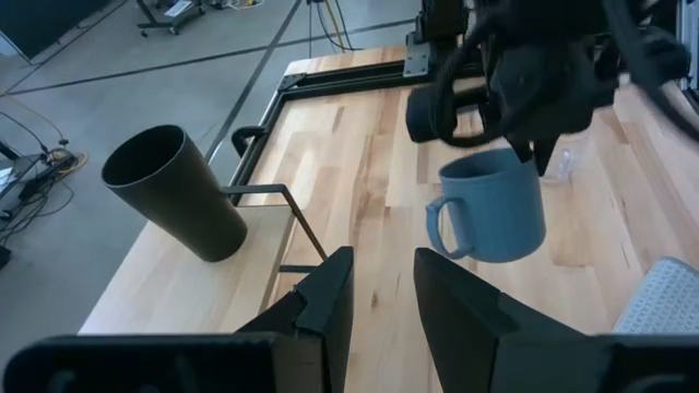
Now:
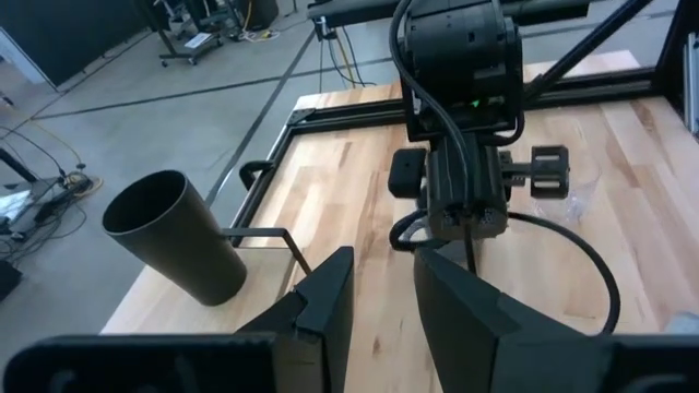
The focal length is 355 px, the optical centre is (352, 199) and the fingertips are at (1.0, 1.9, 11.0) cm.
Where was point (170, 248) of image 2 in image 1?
[172, 201]
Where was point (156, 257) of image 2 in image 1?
[158, 211]
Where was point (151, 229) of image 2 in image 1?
[152, 182]
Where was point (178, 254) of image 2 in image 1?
[180, 208]
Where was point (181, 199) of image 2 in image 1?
[181, 151]
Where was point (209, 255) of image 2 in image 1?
[209, 213]
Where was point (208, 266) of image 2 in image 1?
[209, 222]
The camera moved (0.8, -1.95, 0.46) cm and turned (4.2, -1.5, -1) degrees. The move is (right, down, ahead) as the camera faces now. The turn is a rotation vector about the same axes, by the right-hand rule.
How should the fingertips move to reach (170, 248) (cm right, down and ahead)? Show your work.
Same point in image 1: (172, 201)
Lens distortion: small
With the camera's turn undone = (172, 201) rotated by (-4.2, 1.5, 1) degrees = (183, 224)
Parallax in y = 224 − 248 = -24 px
Pixels from centre = 224 − 199 = 25 px
Depth = (focal length × move down − pixels from centre × move ahead) / parallax = (355 × (-1.95) − 25 × 0.46) / (-24) = (-692.25 − 11.5) / (-24) = -703.75 / (-24) = 29.3 cm
Right of the camera = (x − centre x) × depth / focal length = (170 − 352) × 29.3 / 355 = -15.0 cm
Down from the camera = (y − centre y) × depth / focal length = (248 − 199) × 29.3 / 355 = 4.0 cm
From the fingertips = (right, down, depth) − fingertips = (-15.0, 4.0, 29.3) − (1.0, 1.9, 11.0) = (-16.0, 2.1, 18.3) cm
Would closing now pinch that exact spot? no
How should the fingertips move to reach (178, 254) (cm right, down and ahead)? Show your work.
Same point in image 1: (180, 208)
Lens distortion: small
With the camera's turn undone = (180, 208) rotated by (-4.2, 1.5, 1) degrees = (190, 231)
Parallax in y = 231 − 254 = -23 px
Pixels from centre = 231 − 199 = 32 px
Depth = (focal length × move down − pixels from centre × move ahead) / parallax = (355 × (-1.95) − 32 × 0.46) / (-23) = (-692.25 − 14.72) / (-23) = -706.97 / (-23) = 30.7 cm
Right of the camera ≈ -15.2 cm
Down from the camera ≈ 4.8 cm
From the fingertips = (right, down, depth) − fingertips = (-15.2, 4.8, 30.7) − (1.0, 1.9, 11.0) = (-16.2, 2.9, 19.7) cm
Would closing now pinch that exact spot? no
